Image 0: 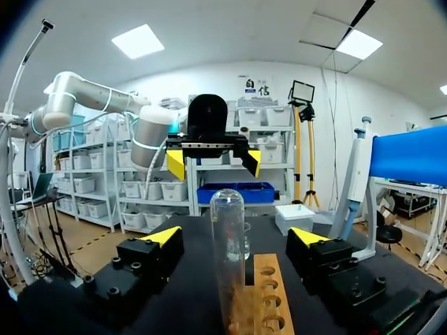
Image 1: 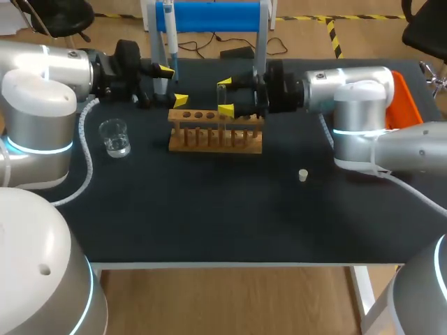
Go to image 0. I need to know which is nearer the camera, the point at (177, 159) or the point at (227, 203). The point at (227, 203)
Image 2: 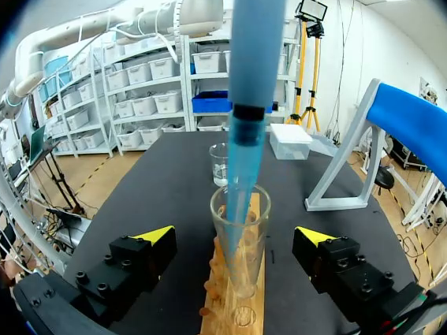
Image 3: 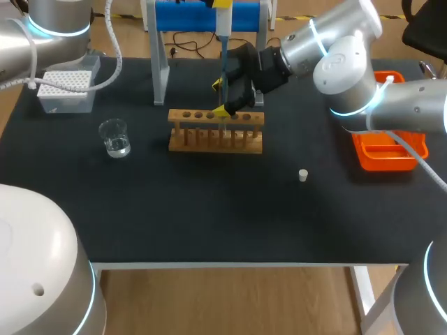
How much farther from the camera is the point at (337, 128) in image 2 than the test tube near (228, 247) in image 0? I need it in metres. 2.002 metres
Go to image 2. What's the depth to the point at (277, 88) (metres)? 1.958 metres
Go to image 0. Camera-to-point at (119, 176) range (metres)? 2.323 metres
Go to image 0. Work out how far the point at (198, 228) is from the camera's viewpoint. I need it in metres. 0.563 metres
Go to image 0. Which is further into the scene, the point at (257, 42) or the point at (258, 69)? The point at (258, 69)
